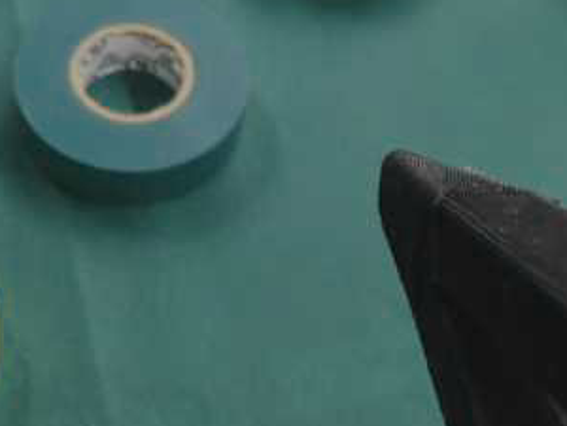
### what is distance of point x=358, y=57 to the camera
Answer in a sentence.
The estimated depth of point x=358, y=57 from the camera is 397 mm.

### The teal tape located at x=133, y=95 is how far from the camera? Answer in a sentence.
The range from the camera to the teal tape located at x=133, y=95 is 376 mm.

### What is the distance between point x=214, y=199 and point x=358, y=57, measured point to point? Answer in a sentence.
Measured point to point, point x=214, y=199 and point x=358, y=57 are 74 mm apart.

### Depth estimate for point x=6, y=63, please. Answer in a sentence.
Point x=6, y=63 lies at roughly 377 mm from the camera.

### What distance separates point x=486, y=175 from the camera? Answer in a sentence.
Point x=486, y=175 appears at a camera distance of 379 mm.

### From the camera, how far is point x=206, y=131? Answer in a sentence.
Along the camera's viewing axis, point x=206, y=131 is 350 mm out.

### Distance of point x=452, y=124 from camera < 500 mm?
yes

